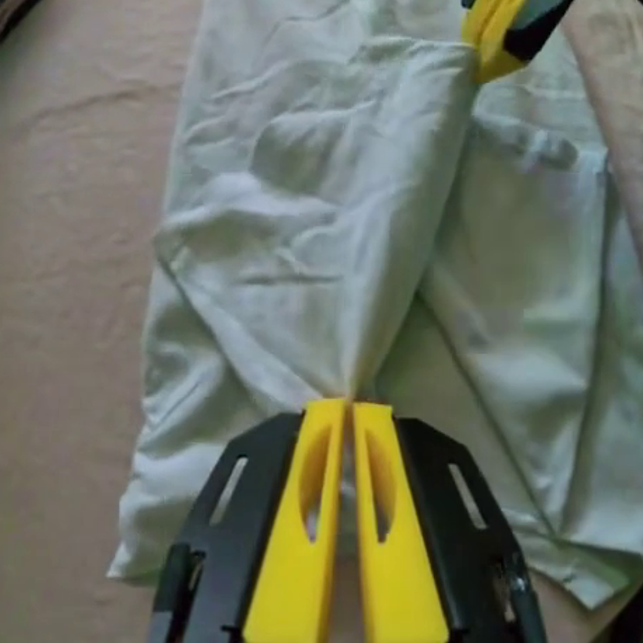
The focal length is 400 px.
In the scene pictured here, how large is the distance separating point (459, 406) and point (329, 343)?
69mm

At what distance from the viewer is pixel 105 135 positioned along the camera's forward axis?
24.6 centimetres

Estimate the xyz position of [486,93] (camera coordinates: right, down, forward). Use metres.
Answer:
(0.092, -0.139, 0.206)

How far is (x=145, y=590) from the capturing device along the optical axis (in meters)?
0.177

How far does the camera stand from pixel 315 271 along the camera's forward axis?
19.9 centimetres

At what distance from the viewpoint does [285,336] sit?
7.56 inches

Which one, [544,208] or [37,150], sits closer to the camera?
[544,208]

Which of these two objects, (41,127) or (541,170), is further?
(41,127)

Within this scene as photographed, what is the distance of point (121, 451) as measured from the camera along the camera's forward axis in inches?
7.72

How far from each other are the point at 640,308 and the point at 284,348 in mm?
183

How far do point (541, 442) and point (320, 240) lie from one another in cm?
14.7

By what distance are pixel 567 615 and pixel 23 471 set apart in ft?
1.119

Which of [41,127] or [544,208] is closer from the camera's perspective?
[544,208]

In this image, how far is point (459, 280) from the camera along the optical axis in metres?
0.184

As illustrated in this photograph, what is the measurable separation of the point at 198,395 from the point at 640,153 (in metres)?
0.302

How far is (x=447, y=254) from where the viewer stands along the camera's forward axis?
0.187 meters

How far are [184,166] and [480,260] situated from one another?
0.174 metres

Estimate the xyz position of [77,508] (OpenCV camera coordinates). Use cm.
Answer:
(-14.9, 10.3, 19.3)

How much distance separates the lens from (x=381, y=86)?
0.212 m

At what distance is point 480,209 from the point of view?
0.622ft

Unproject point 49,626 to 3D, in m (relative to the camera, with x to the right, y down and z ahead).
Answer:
(-0.196, 0.195, 0.180)
